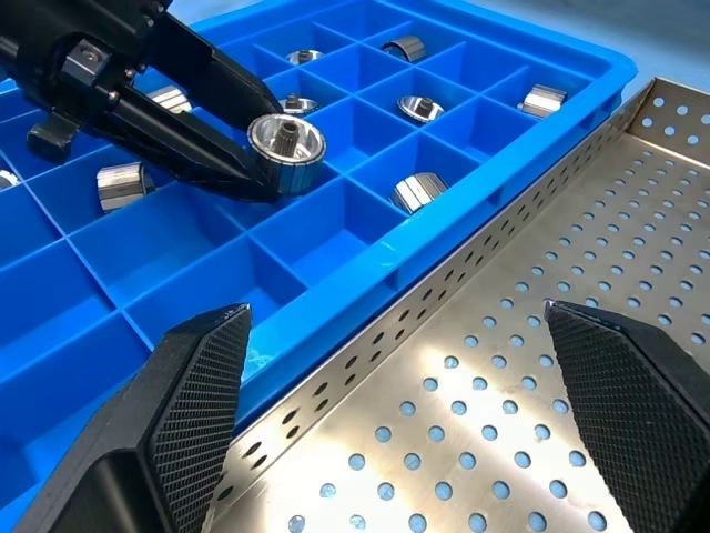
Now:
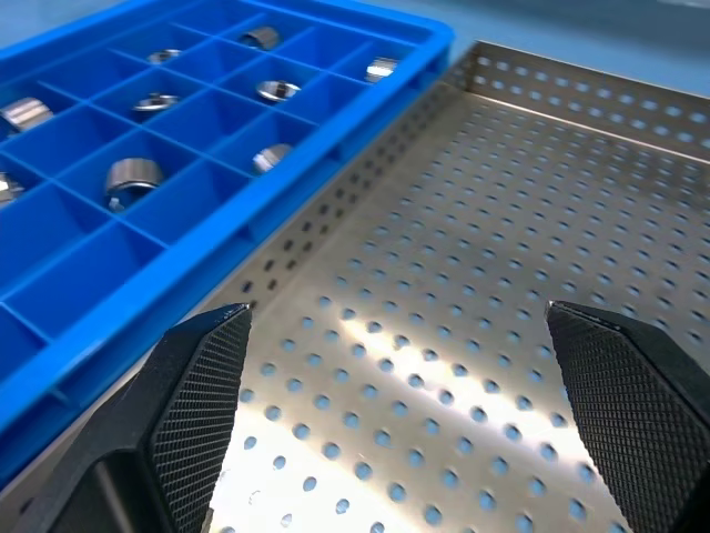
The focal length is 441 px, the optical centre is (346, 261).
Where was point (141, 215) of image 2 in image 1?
[270, 232]
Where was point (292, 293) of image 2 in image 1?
[416, 345]
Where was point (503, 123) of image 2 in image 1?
[670, 177]
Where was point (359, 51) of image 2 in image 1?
[517, 75]
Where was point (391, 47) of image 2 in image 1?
[556, 75]
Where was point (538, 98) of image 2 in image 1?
out of view
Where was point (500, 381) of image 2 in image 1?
hidden
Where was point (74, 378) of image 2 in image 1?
hidden
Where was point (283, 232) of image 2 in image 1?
[427, 281]
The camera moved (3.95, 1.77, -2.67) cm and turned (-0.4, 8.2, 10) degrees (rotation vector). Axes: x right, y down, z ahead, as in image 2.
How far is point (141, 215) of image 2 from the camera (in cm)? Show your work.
Same point in image 1: (270, 232)
Lens distortion: small
Without the rotation = (270, 232) rotated by (0.4, -8.2, -10) degrees = (199, 248)
Shift in x = 199 - 141 = 58 px
Pixels from centre = 199 - 346 = -147 px
Depth = (focal length · move right - pixels from centre · move ahead) / shift = (441 · 3.95 - (-147) · (-2.67)) / 58 = (1741.95 - 392.49) / 58 = 1349.46 / 58 = 23.3 cm
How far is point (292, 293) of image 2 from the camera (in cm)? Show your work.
Same point in image 1: (416, 345)
Lens distortion: small
Without the rotation = (416, 345) rotated by (0.4, -8.2, -10) degrees = (366, 333)
Shift in x = 366 - 292 = 74 px
Pixels from centre = 366 - 346 = 20 px
Depth = (focal length · move right - pixels from centre · move ahead) / shift = (441 · 3.95 - 20 · (-2.67)) / 74 = (1741.95 - (-53.4)) / 74 = 1795.35 / 74 = 24.3 cm
